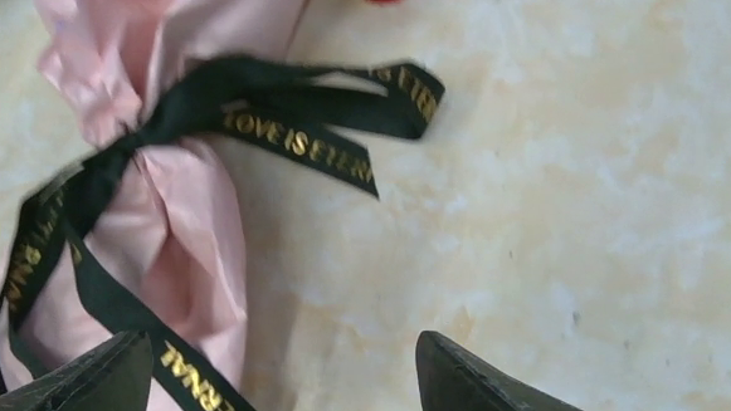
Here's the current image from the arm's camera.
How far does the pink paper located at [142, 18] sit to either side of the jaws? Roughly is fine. 63 millimeters left.
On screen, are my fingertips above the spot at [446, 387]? Yes.
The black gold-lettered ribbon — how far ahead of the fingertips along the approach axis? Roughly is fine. 190 millimeters.
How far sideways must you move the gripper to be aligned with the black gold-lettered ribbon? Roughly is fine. 10 millimeters left.
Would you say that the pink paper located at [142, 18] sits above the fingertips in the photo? Yes.
